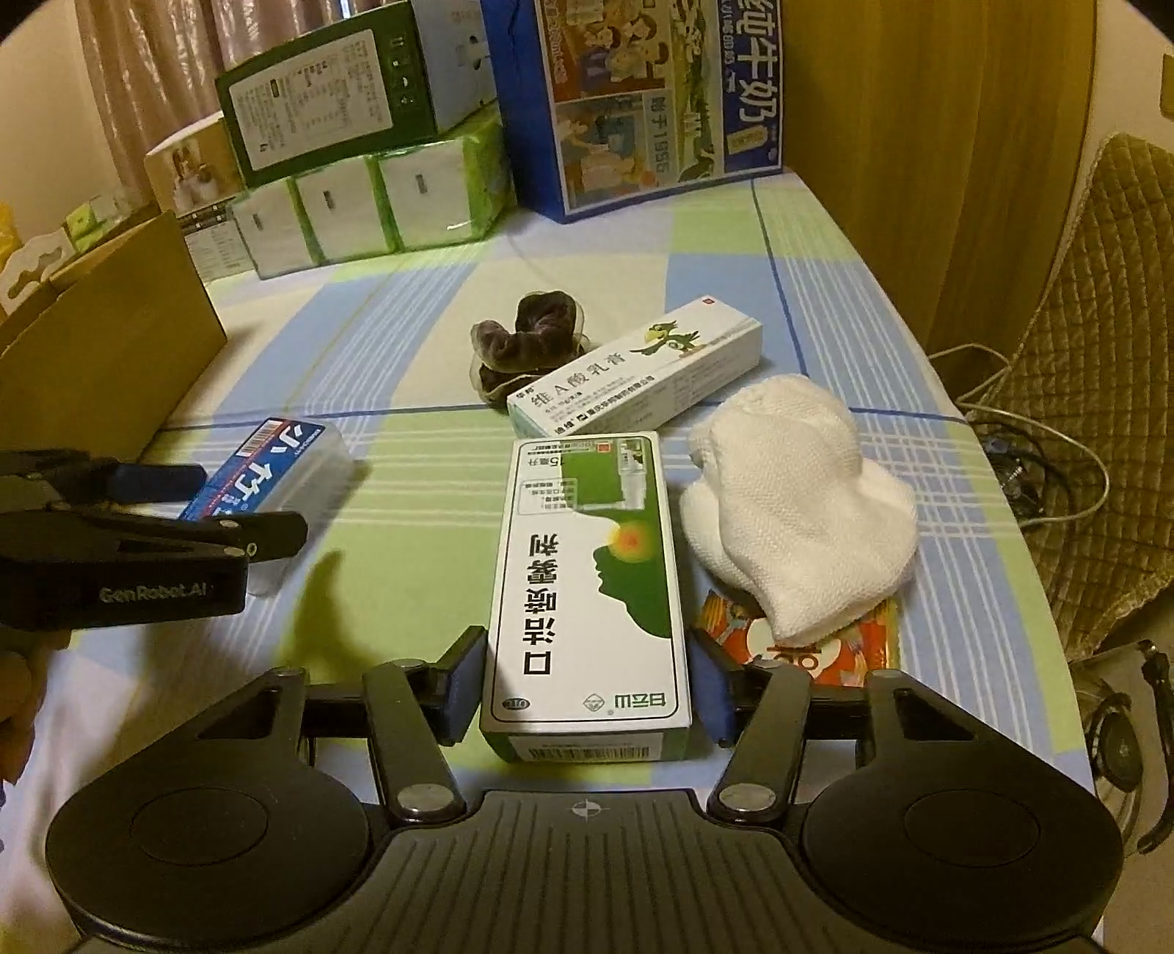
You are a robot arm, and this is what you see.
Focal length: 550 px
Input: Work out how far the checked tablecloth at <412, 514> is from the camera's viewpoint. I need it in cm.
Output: 23 centimetres
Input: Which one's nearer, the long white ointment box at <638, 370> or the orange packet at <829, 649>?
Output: the orange packet
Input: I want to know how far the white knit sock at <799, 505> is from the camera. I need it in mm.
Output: 162 millimetres
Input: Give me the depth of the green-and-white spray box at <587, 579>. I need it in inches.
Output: 7 inches
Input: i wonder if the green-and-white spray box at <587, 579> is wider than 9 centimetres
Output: no
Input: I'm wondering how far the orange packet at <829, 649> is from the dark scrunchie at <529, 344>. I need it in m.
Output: 0.18 metres
